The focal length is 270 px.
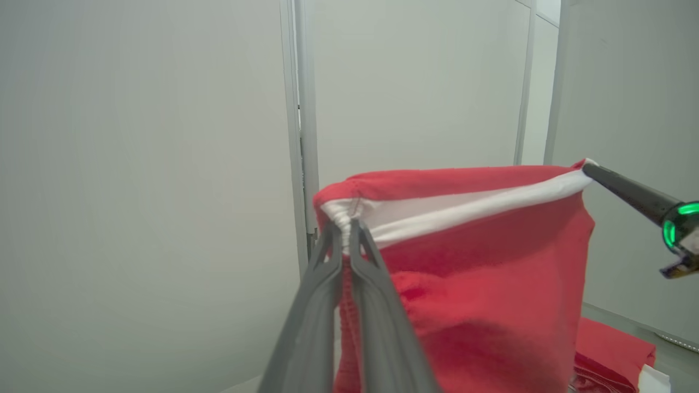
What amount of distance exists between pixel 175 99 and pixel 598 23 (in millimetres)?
1326

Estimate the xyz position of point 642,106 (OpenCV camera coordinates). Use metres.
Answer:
(0.956, -0.328, 0.818)

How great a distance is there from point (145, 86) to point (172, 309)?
432mm

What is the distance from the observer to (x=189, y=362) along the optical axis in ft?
1.92

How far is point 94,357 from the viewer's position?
48.1cm

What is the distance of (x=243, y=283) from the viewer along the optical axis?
24.58 inches

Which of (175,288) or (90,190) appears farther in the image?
(175,288)

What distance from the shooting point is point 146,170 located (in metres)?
0.48

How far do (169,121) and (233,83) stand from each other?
140 mm

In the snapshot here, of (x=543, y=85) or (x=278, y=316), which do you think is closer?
(x=278, y=316)

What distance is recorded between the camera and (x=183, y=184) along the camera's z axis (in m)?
0.52

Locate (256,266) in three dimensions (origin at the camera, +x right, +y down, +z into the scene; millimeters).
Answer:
(-217, 138, 634)

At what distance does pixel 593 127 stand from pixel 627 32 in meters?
0.30

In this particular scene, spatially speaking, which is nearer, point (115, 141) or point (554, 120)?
point (115, 141)

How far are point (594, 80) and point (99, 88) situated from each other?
1.39m

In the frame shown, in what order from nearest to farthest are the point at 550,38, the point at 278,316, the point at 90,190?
1. the point at 90,190
2. the point at 278,316
3. the point at 550,38

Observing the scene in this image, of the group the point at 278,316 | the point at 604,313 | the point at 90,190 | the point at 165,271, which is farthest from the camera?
the point at 604,313

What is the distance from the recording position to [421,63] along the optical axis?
0.80 m

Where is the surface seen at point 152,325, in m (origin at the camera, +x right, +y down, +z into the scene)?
(-0.395, 0.238, 0.530)

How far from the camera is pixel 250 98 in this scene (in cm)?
55.7

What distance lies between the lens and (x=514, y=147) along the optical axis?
3.924ft

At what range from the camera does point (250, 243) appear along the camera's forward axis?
0.62 m

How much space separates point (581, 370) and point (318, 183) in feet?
2.00
